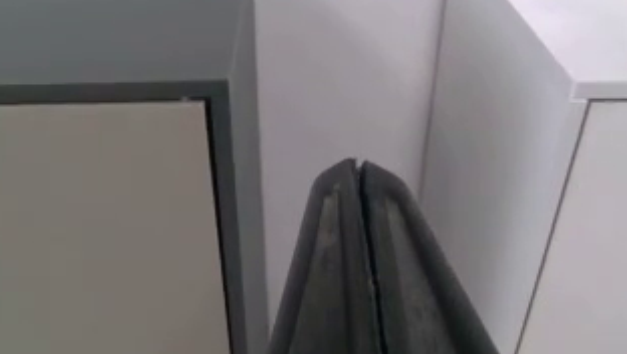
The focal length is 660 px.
* **point [29, 352]-point [469, 182] closer to camera:** point [29, 352]
* **camera range to point [595, 37]:** 35.4 cm
* **distance from camera to point [581, 23]:** 36.8 cm
* **distance camera to point [19, 194]:** 33.4 cm
